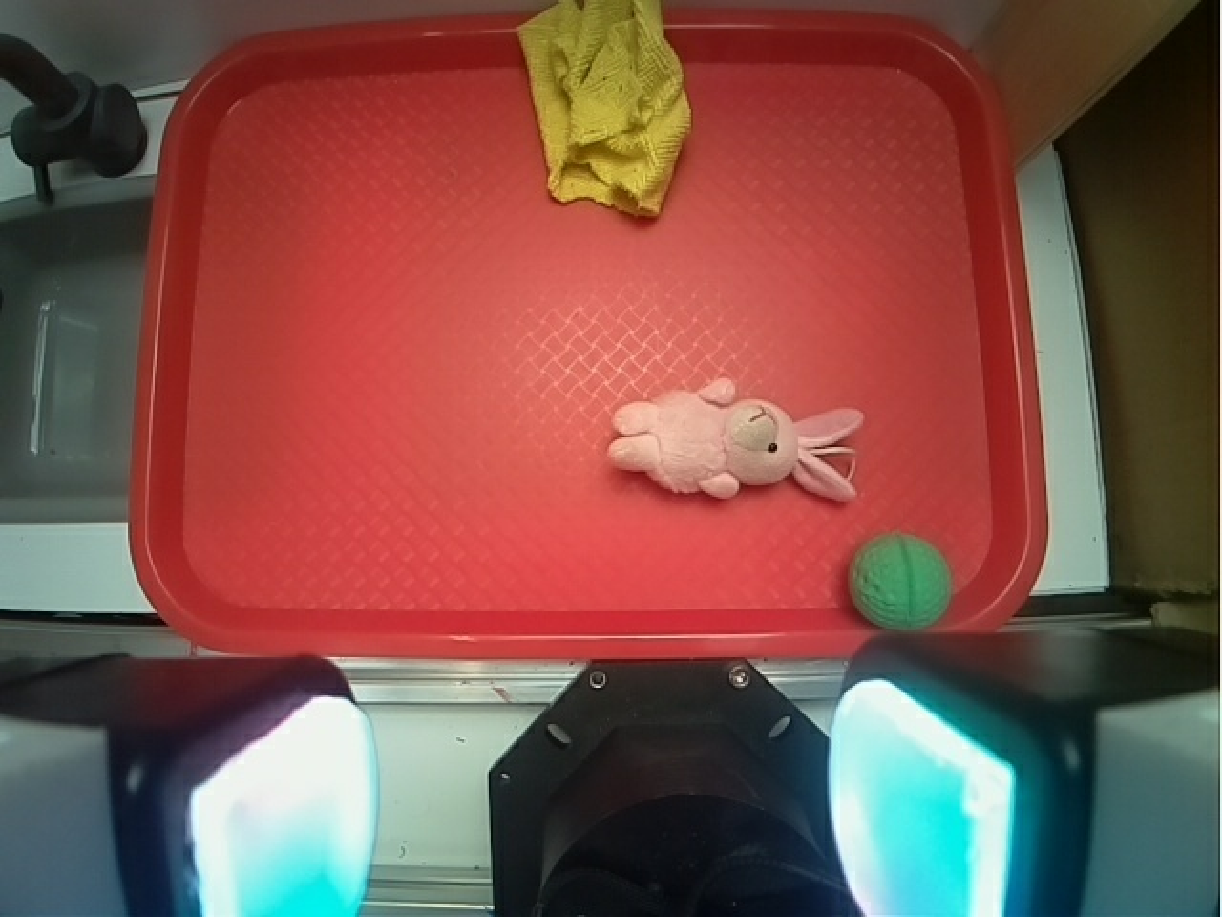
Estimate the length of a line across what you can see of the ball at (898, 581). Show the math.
Actual span: about 4.2 cm
Opposite edges: (850, 581), (951, 581)
Span in pixels = 951 - 850 = 101 px
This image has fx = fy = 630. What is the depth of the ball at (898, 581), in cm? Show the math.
Distance from the camera = focal length * actual span / span in pixels = 630 * 4.2 / 101 = 26.2 cm
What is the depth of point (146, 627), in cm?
29.3
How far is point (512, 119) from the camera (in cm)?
30.4
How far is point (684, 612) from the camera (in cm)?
27.8
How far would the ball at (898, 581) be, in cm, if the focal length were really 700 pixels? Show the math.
Distance from the camera = focal length * actual span / span in pixels = 700 * 4.2 / 101 = 29.1 cm
